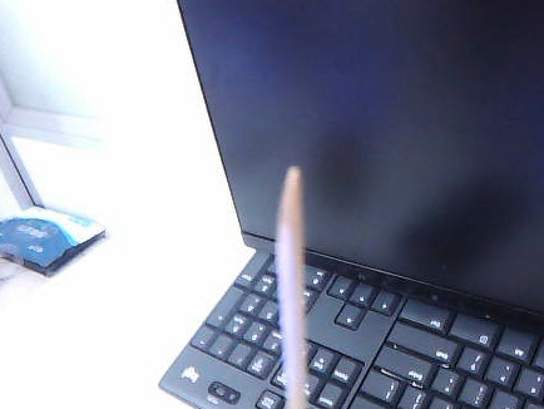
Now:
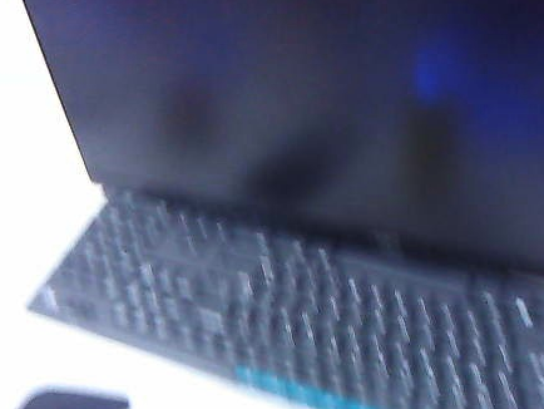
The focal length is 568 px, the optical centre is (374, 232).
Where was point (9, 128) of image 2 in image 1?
[161, 178]
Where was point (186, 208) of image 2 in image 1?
[345, 281]
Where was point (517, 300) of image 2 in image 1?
out of view
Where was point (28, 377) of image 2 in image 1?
out of view
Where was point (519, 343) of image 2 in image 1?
out of view
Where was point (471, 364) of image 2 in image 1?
out of view
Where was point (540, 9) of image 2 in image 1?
out of view
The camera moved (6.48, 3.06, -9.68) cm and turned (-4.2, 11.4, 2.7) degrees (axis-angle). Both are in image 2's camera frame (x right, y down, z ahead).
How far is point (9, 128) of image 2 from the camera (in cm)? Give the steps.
Same point in image 1: (161, 178)
Lens distortion: small
With the camera's turn undone = (161, 178) rotated by (4.2, -11.4, -2.7) degrees = (13, 142)
Disparity in y = 142 - 128 = 14 px
Pixels from centre = 142 - 232 = -90 px
Depth = (focal length * move down - pixels from centre * move ahead) / disparity = (568 * 3.06 - (-90) * (-9.68)) / 14 = (1738.08 - 871.2) / 14 = 866.88 / 14 = 61.9 cm
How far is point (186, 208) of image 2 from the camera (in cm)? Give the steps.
Same point in image 1: (345, 281)
Lens distortion: small
With the camera's turn undone = (345, 281) rotated by (4.2, -11.4, -2.7) degrees = (231, 244)
Disparity in x = 231 - 186 = 45 px
Pixels from centre = 231 - 374 = -143 px
Depth = (focal length * move right - pixels from centre * move ahead) / disparity = (568 * 6.48 - (-143) * (-9.68)) / 45 = (3680.64 - 1384.24) / 45 = 2296.4 / 45 = 51.0 cm
